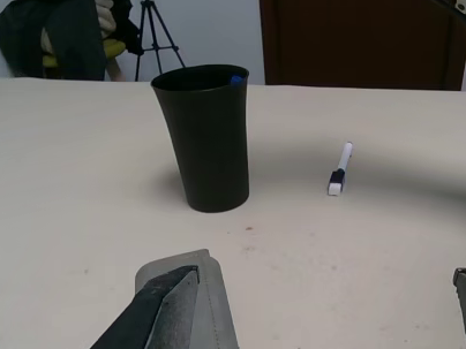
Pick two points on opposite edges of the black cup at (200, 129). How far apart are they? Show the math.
Actual size ≈ 13.0 cm
Endpoints: (200, 66), (200, 210)
Apparent size = 210 − 66 = 144 px
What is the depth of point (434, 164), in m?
0.464
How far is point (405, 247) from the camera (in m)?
0.351
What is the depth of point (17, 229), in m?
0.409
